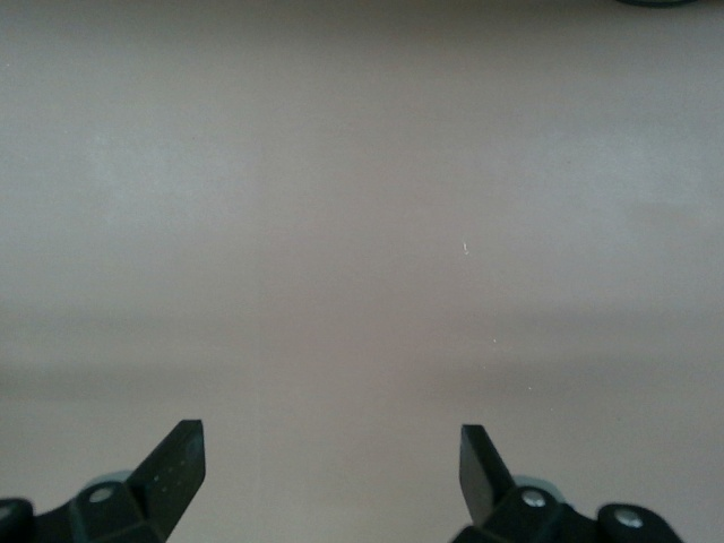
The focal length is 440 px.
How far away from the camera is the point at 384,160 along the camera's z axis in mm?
533

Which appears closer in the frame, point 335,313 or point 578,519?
point 578,519

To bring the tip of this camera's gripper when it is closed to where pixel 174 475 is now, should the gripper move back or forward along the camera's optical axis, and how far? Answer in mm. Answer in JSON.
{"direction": "back", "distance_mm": 36}

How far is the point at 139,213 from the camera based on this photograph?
1.767 ft

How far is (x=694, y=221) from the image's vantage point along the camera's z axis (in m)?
0.54

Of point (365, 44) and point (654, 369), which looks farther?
point (654, 369)

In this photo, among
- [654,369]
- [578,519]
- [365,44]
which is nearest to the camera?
[578,519]

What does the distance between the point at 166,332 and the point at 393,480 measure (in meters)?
0.35

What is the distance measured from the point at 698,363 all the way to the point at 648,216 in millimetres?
204

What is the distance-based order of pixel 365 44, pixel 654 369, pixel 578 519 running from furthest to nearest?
pixel 654 369 > pixel 365 44 > pixel 578 519

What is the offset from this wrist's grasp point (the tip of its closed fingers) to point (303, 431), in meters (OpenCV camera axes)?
(-0.069, 0.146, 0.404)

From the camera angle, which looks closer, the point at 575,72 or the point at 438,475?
the point at 575,72

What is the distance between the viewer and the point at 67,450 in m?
0.57

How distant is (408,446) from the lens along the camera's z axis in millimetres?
570

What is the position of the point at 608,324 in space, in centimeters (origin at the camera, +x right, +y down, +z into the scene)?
(31.0, 6.5, 55.5)

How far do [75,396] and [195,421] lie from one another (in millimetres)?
159

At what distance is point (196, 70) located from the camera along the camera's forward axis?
52.2cm

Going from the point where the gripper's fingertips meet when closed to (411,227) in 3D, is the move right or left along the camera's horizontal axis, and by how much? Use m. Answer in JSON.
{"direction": "right", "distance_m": 0.068}

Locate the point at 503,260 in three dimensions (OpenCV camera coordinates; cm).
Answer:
(17.4, -1.6, 54.6)

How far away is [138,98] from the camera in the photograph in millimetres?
525

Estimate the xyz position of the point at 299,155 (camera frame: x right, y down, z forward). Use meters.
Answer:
(-0.080, -0.143, 0.532)

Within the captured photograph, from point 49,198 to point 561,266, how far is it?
0.64 metres

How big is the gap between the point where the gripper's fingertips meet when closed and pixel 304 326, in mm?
395

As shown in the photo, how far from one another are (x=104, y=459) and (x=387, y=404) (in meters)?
0.38

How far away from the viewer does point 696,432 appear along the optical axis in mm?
569

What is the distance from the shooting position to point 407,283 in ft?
1.80

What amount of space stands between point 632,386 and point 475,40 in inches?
18.85
